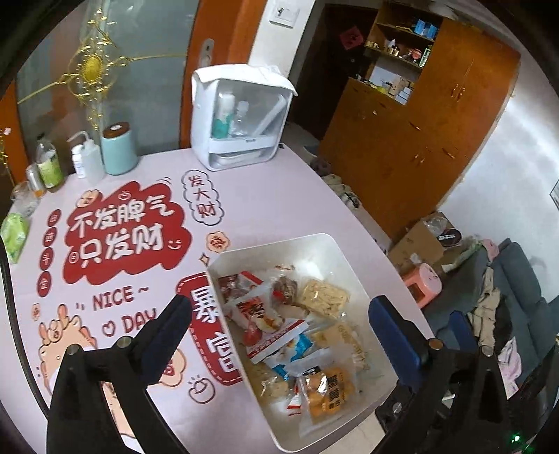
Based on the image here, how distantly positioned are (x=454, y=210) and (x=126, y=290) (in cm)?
225.9

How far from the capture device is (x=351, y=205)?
1.94 meters

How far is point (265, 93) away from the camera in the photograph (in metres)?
0.50

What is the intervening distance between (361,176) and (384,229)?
0.56m

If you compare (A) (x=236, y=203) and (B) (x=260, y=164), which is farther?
(B) (x=260, y=164)

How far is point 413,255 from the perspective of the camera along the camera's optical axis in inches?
57.65

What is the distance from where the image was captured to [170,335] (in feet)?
0.27

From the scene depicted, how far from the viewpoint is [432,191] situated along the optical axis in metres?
1.39

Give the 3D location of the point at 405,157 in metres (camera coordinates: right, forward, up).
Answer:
(1.085, 1.511, 0.680)

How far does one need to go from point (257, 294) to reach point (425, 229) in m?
1.52

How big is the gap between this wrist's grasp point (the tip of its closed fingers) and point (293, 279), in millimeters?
316

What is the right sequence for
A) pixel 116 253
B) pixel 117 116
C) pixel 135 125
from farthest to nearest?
pixel 135 125 > pixel 117 116 > pixel 116 253

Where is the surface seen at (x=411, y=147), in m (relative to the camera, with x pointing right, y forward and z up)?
(1.112, 1.428, 0.743)

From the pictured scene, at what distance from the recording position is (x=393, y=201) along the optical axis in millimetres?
1739

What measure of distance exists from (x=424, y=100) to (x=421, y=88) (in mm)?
117

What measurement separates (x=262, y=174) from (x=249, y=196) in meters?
0.12

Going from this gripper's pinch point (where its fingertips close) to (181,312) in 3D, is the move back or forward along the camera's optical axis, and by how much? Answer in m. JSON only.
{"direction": "back", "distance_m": 0.035}

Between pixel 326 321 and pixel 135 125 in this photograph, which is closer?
pixel 326 321

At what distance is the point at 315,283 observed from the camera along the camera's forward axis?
401 millimetres

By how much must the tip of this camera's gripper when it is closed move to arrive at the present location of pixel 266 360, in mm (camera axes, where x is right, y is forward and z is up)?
(-15, 139, -140)

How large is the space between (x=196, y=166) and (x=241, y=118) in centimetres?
20.2

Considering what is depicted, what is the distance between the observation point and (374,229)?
6.149ft

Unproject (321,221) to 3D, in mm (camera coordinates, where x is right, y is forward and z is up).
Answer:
(120, 587, 42)

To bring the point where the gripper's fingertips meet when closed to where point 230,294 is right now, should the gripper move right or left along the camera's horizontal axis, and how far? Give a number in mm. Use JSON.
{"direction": "left", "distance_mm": 84}

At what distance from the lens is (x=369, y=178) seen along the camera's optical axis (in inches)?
74.24

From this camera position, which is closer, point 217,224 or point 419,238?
point 217,224

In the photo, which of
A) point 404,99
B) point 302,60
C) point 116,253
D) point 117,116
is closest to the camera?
point 116,253
